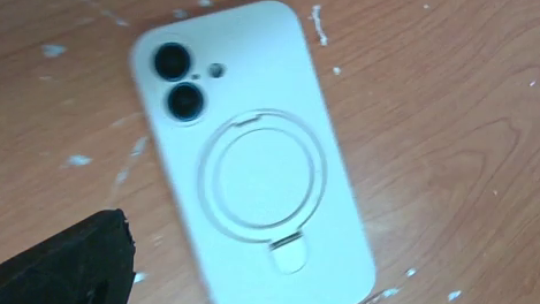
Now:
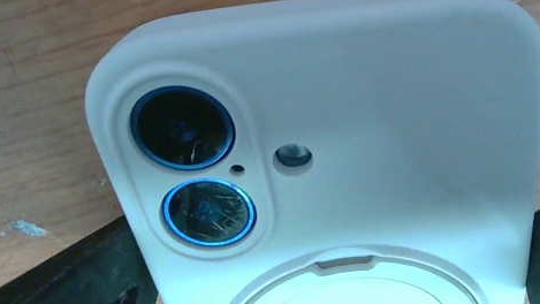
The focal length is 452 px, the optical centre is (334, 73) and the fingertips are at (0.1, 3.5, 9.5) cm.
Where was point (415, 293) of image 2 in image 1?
[283, 135]
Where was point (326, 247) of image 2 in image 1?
[237, 113]
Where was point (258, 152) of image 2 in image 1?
[203, 67]
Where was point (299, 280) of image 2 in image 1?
[229, 132]
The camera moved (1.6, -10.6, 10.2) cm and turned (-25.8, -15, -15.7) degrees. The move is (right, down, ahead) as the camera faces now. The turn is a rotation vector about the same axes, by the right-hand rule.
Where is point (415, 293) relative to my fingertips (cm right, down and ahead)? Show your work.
Match in image 1: (283, 135)
Lens distortion: small
With the camera's turn undone = (283, 135) rotated by (25.8, 15, 15.7) degrees = (417, -73)
Shift in y = -73 − 293 = -366 px
Pixels from centre = -73 − 73 = -146 px
Depth = (focal length × move down − pixels from centre × move ahead) / shift = (452 × (-10.6) − (-146) × 10.2) / (-366) = (-4791.2 − (-1489.2)) / (-366) = -3302 / (-366) = 9.0 cm
Right of the camera = (x − centre x) × depth / focal length = (415 − 334) × 9.0 / 452 = 1.6 cm
Down from the camera = (y − centre y) × depth / focal length = (293 − 73) × 9.0 / 452 = 4.4 cm
From the fingertips = (right, down, depth) − fingertips = (1.6, 4.4, 9.0) − (0.1, 3.5, 9.5) = (1.5, 0.9, -0.5) cm
Is that point where the fingertips would close? yes
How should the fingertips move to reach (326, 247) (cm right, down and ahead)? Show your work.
Match in image 1: (237, 113)
Lens distortion: small
With the camera's turn undone = (237, 113) rotated by (25.8, 15, 15.7) degrees = (377, -109)
Shift in y = -109 − 247 = -356 px
Pixels from centre = -109 − 73 = -182 px
Depth = (focal length × move down − pixels from centre × move ahead) / shift = (452 × (-10.6) − (-182) × 10.2) / (-356) = (-4791.2 − (-1856.4)) / (-356) = -2934.8 / (-356) = 8.2 cm
Right of the camera = (x − centre x) × depth / focal length = (326 − 334) × 8.2 / 452 = -0.1 cm
Down from the camera = (y − centre y) × depth / focal length = (247 − 73) × 8.2 / 452 = 3.2 cm
From the fingertips = (right, down, depth) − fingertips = (-0.1, 3.2, 8.2) − (0.1, 3.5, 9.5) = (-0.2, -0.3, -1.3) cm
Is that point where the fingertips would close? yes
